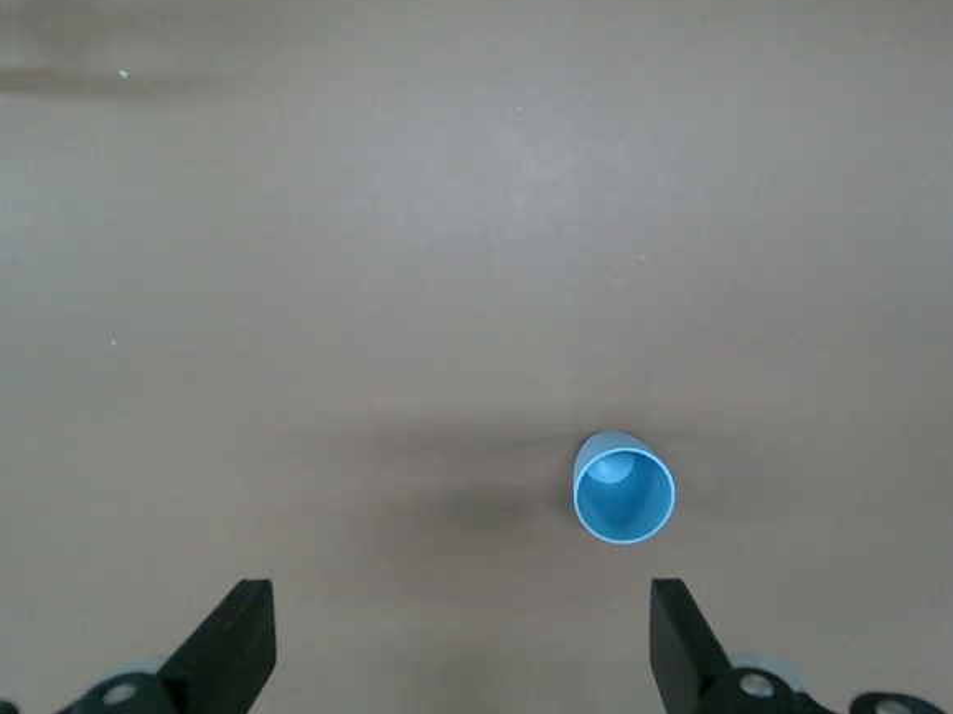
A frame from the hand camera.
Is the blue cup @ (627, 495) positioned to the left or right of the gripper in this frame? Right.
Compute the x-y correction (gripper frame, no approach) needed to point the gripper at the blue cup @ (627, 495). Right: 119 mm / down: 101 mm.
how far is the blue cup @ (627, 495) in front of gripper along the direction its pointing 399 mm.
